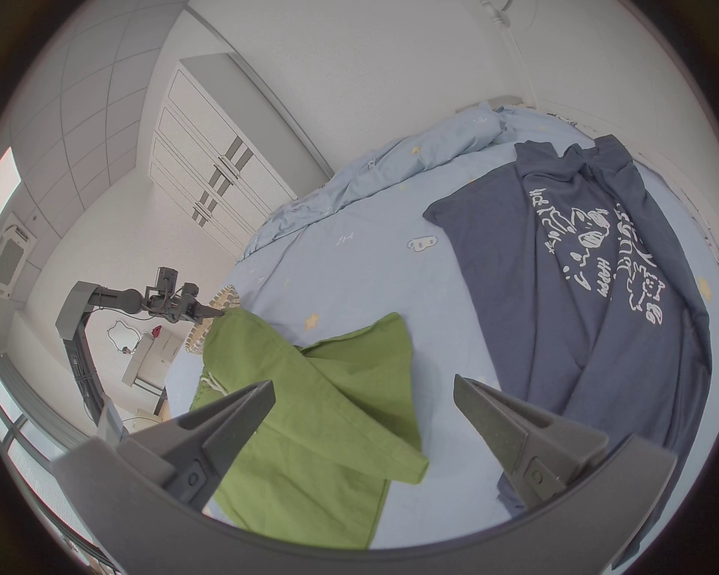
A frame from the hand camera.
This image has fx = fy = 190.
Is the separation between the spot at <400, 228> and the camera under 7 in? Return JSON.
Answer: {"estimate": false}
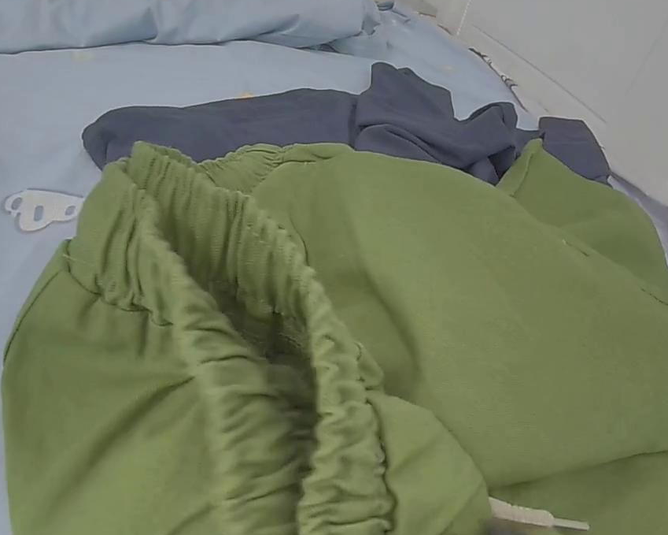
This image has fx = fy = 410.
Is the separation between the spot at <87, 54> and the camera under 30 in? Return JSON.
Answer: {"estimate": true}
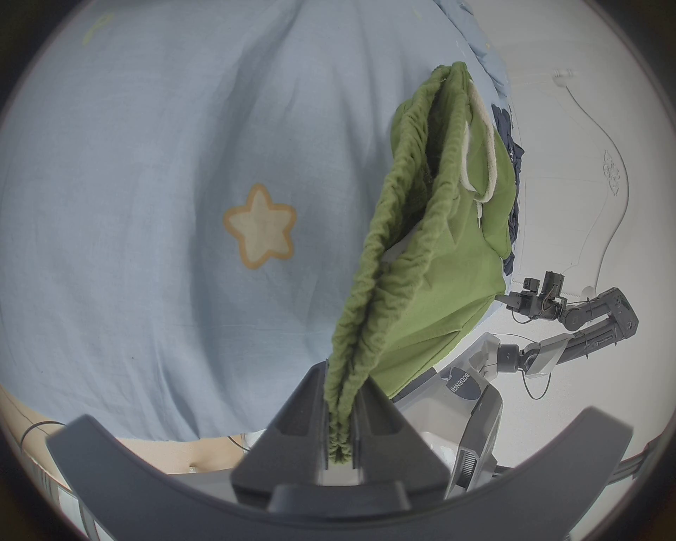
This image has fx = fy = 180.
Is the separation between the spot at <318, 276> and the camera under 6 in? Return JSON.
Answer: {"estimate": true}
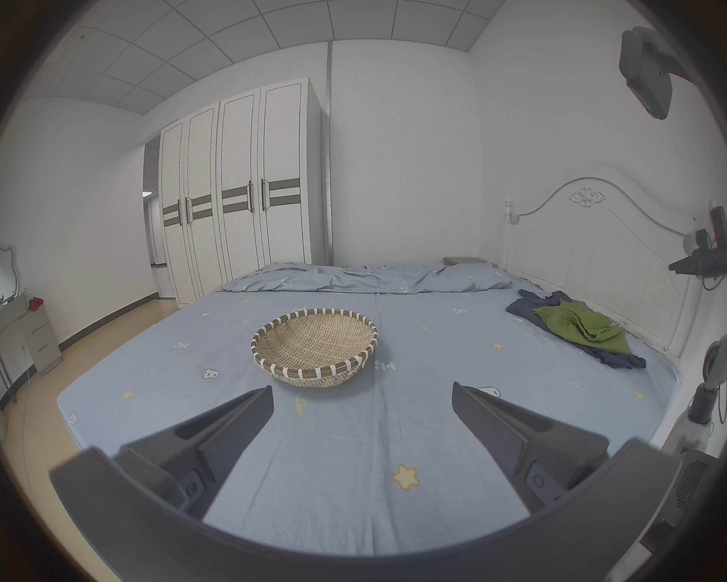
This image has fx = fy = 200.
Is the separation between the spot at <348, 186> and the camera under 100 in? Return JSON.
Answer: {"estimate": true}
